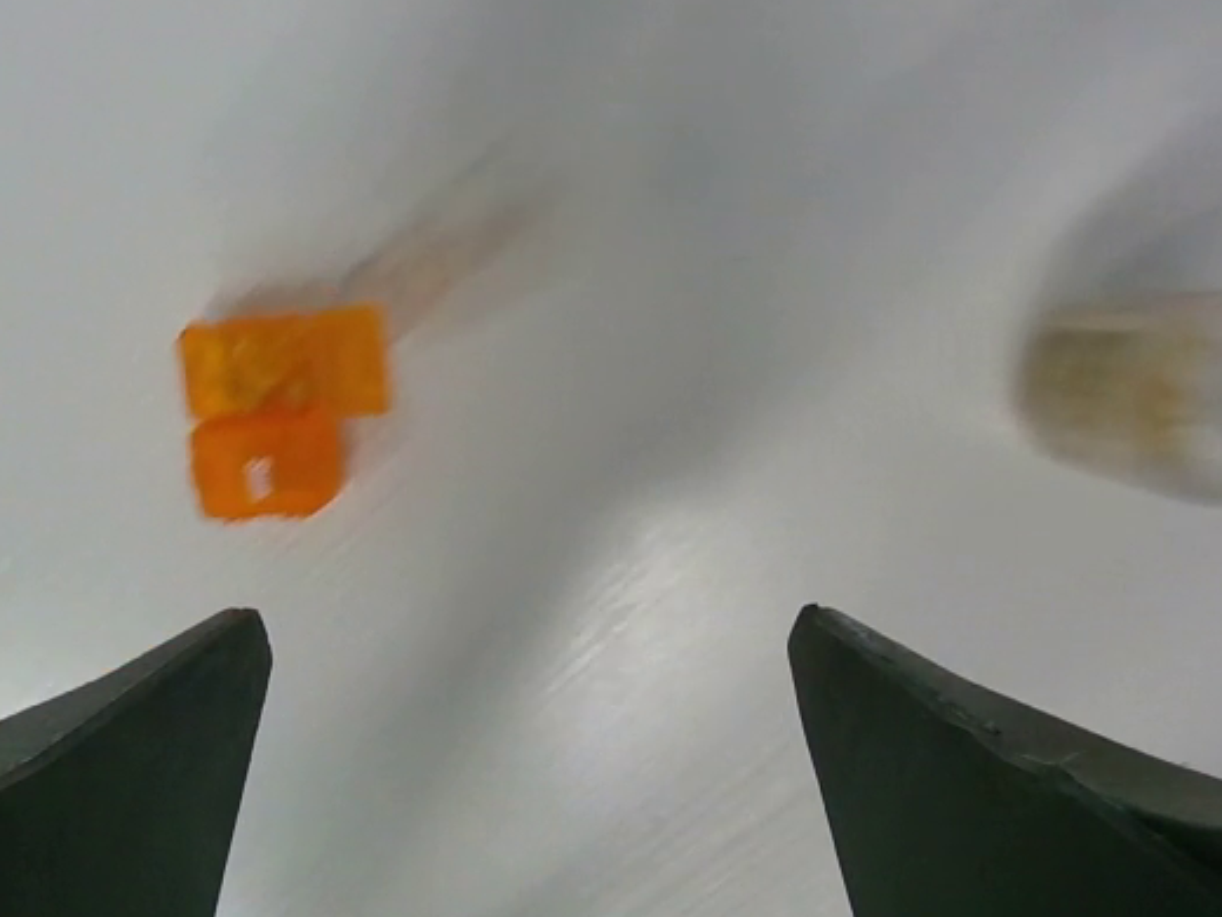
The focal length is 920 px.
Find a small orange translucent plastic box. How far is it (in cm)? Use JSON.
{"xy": [276, 382], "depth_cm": 26.6}
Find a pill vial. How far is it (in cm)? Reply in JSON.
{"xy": [1143, 389], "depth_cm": 21.4}
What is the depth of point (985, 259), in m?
0.27
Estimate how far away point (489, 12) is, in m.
0.26
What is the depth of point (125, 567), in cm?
30.1
